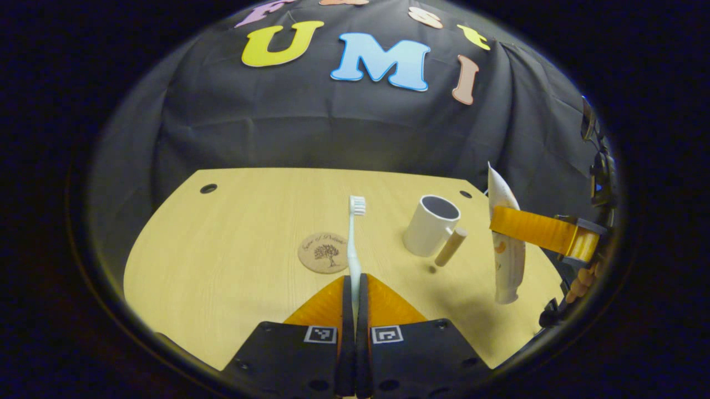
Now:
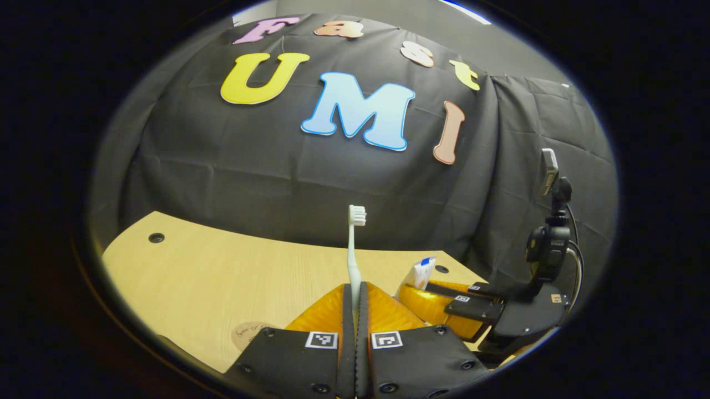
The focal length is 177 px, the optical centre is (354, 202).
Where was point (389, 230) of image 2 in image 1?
[418, 156]
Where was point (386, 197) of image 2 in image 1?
[413, 128]
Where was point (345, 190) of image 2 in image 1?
[377, 122]
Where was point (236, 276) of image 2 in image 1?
[295, 199]
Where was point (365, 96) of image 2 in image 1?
[385, 50]
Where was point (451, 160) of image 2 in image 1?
[470, 101]
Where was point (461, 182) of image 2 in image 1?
[480, 121]
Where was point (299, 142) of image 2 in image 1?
[331, 87]
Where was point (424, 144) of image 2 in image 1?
[443, 87]
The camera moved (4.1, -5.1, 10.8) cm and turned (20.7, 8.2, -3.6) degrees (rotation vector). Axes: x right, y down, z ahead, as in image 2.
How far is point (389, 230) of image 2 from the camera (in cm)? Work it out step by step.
Same point in image 1: (418, 156)
Lens distortion: too large to triangulate
Depth ≈ 73.3 cm
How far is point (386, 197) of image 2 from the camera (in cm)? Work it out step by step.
Same point in image 1: (413, 128)
Lens distortion: too large to triangulate
Depth ≈ 69.3 cm
